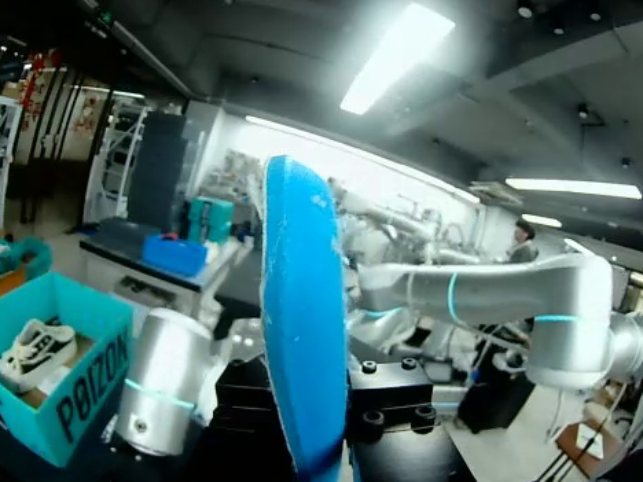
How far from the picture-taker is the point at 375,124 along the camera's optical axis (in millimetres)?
4218

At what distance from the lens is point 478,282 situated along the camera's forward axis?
38.0cm

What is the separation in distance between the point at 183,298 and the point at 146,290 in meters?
0.23

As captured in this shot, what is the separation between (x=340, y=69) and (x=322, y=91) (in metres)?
0.78

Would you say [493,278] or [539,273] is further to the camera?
[493,278]

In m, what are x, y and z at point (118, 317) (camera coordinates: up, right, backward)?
(-0.189, -0.487, -0.558)

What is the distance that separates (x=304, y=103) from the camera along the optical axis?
4144mm

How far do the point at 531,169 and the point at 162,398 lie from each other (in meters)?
4.73

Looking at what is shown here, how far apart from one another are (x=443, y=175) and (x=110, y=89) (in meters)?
5.28

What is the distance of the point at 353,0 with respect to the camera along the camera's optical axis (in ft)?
5.79

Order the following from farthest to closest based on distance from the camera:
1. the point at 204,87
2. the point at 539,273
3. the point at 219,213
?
the point at 204,87 → the point at 219,213 → the point at 539,273

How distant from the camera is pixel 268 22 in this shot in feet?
7.90

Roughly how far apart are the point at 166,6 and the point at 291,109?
2.50 m

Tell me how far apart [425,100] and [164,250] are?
2.97 meters

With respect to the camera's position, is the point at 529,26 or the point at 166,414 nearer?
the point at 166,414

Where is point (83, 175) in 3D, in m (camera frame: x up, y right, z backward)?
(0.836, -3.134, -2.788)

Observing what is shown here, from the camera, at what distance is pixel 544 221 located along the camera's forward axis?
14.047ft

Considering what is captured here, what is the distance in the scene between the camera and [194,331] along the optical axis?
0.35m

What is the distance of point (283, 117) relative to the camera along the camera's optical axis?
13.682 ft

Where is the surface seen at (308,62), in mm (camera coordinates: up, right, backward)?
(2168, -160, -3057)

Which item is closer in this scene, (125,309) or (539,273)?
(539,273)

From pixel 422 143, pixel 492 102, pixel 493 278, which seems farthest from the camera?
pixel 422 143

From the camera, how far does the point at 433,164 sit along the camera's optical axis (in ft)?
14.29
